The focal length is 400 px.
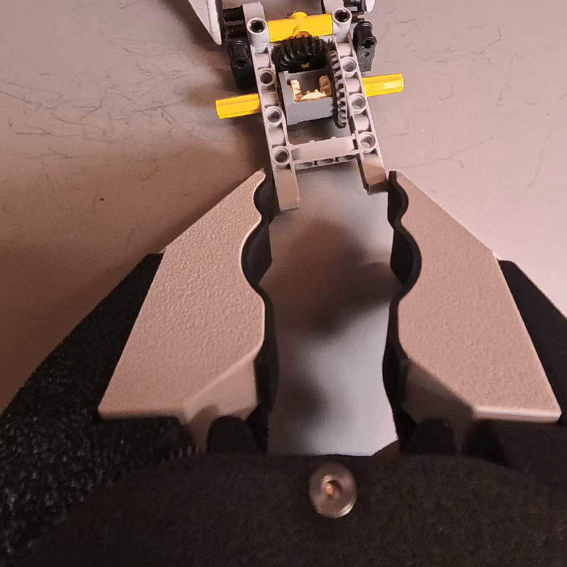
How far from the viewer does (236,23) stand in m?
0.148

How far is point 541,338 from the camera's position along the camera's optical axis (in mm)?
71

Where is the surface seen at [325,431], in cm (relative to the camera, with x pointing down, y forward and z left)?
(5.1, 15.4, -1.6)

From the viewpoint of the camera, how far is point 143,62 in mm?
158

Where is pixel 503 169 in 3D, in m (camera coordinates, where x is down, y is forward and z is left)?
(-0.050, 0.157, -0.096)

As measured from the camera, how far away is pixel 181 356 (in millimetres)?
77

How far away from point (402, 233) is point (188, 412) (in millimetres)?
63

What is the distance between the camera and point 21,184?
15.6 cm

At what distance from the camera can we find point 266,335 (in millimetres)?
78

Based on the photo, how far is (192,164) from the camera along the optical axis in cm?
15.7

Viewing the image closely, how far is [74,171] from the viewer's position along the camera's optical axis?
156 millimetres

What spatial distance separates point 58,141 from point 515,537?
6.96 inches

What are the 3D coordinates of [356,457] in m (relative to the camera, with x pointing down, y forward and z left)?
(0.022, 0.057, -0.010)

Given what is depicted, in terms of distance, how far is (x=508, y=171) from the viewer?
0.157 metres
